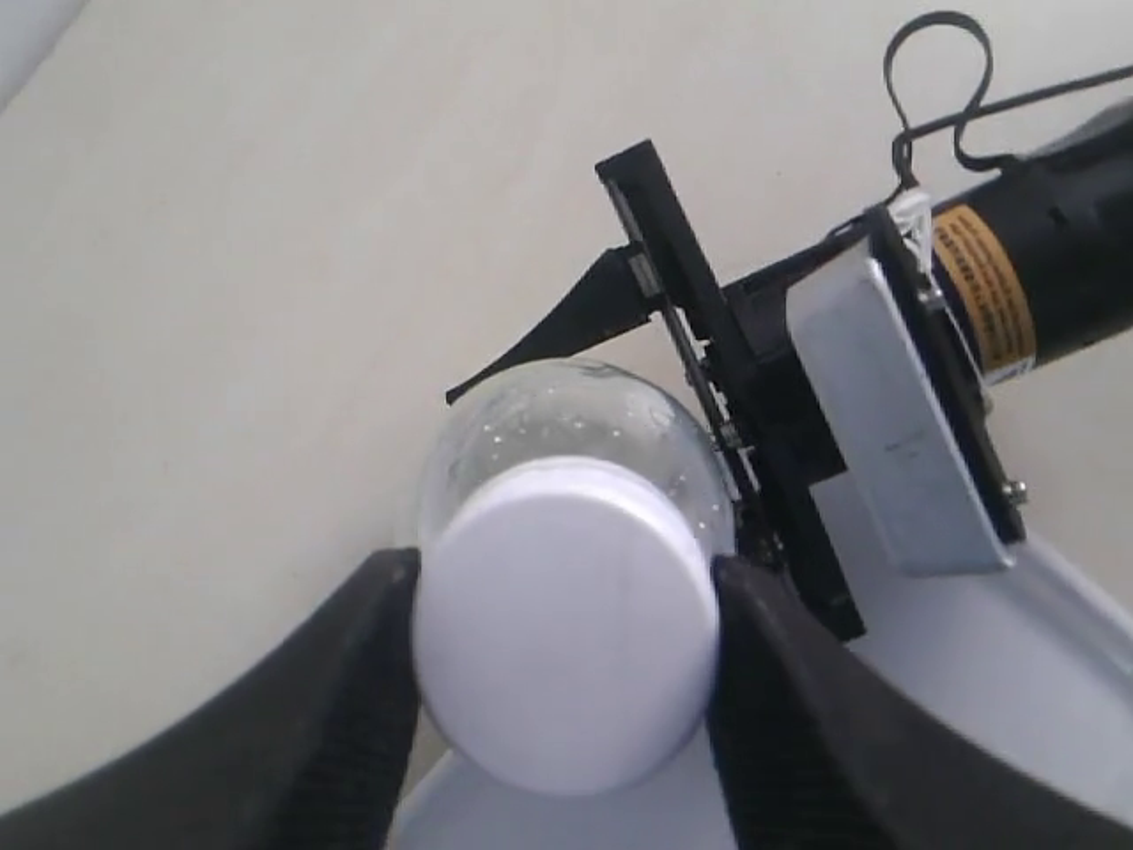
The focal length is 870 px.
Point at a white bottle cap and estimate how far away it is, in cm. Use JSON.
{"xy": [569, 618], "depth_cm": 10.1}
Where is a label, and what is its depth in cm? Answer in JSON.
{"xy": [974, 257], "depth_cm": 23.5}
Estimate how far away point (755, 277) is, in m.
0.247
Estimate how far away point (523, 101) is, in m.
0.365
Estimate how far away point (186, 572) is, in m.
0.338
